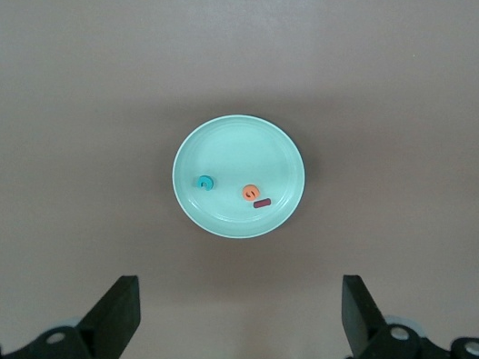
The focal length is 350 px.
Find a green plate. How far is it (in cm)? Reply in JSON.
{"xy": [241, 151], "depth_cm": 53.6}
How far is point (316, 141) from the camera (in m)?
0.54
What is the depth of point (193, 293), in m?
0.60
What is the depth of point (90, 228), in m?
0.56
